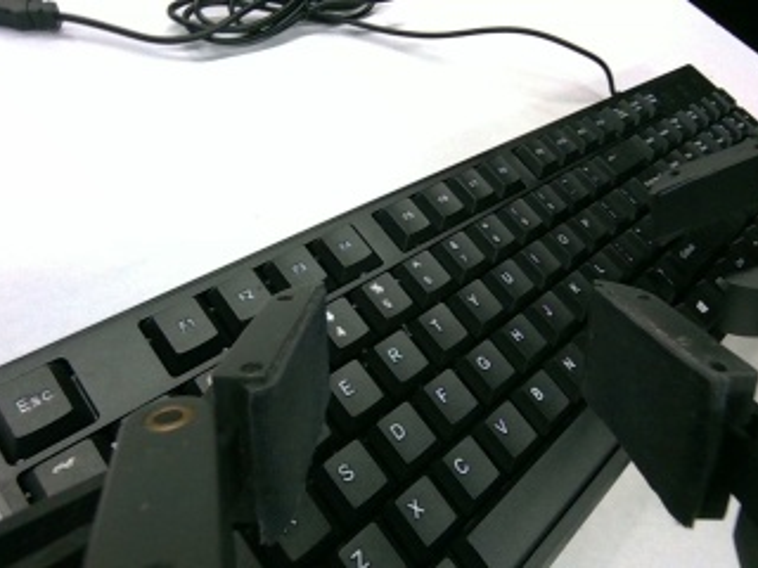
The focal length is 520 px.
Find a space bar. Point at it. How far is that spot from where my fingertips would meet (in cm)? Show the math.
Where the fingertips would meet: at (460, 318), depth ≈ 11.4 cm
Space bar: at (503, 540), depth ≈ 14.2 cm
Forward = object depth - fingertip depth = 14.2 - 11.4 = 2.8 cm
Right of the fingertips ≈ 1.4 cm
Down from the fingertips ≈ 6.4 cm
Total distance = √(forward² + right² + down²) = √(2.8² + 1.4² + 6.4²) = 7.1 cm
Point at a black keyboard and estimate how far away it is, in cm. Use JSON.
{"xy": [470, 460], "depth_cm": 14.9}
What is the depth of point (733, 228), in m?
0.265
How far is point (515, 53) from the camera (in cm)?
32.9
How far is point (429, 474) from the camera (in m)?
0.145
